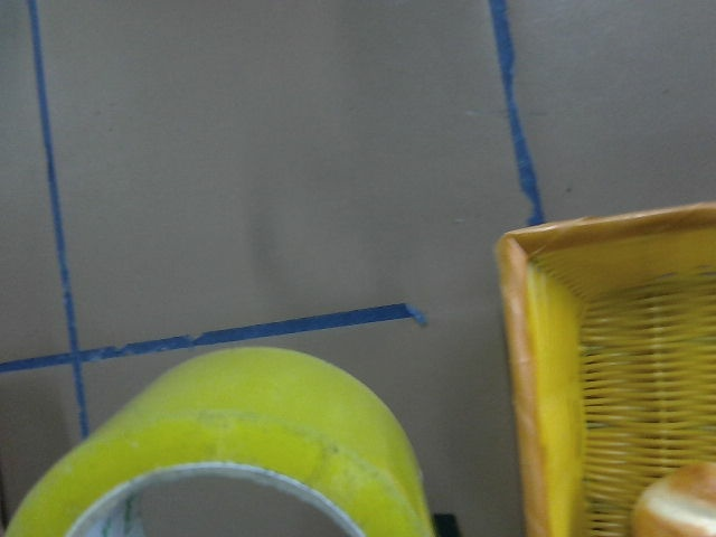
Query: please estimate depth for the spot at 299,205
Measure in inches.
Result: 14.8
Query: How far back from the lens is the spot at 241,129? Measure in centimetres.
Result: 39.6
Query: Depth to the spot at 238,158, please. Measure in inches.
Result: 15.6
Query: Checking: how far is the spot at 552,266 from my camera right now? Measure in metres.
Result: 0.259
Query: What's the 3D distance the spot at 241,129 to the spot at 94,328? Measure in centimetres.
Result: 21.7
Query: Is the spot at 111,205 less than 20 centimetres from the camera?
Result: no
